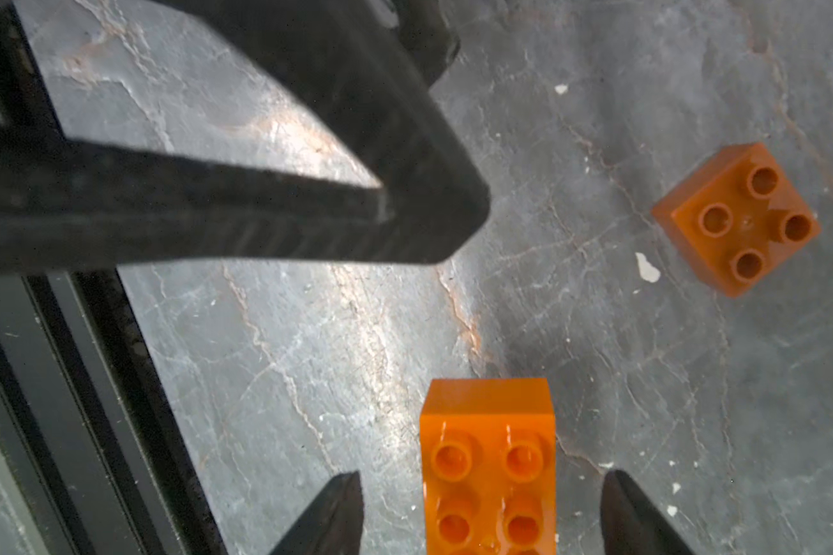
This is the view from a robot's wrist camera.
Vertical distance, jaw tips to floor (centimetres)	6.4
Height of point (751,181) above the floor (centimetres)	1.9
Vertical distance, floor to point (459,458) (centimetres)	5.7
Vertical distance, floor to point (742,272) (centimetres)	2.1
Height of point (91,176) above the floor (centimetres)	10.3
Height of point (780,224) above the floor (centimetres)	2.4
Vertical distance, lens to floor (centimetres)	14.9
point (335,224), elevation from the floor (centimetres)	9.2
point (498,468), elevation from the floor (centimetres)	5.8
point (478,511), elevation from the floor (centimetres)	5.8
